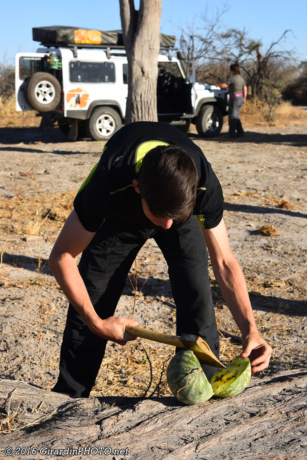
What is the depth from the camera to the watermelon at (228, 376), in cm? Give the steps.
Edges: (213, 393), (250, 365)
Physical size across the line of sight ≈ 23.8 cm
Apparent size = √((250 - 213)² + (393 - 365)²) = 46 px
Focal length ≈ 410 px
Distance = focal length · physical size / apparent size = 410 · 23.8 / 46 = 212.1 cm
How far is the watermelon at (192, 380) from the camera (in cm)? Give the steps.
Edges: (177, 352), (203, 402)
Physical size across the line of sight ≈ 28.5 cm
Apparent size = √((203 - 177)² + (402 - 352)²) = 56 px
Distance = focal length · physical size / apparent size = 410 · 28.5 / 56 = 208.7 cm
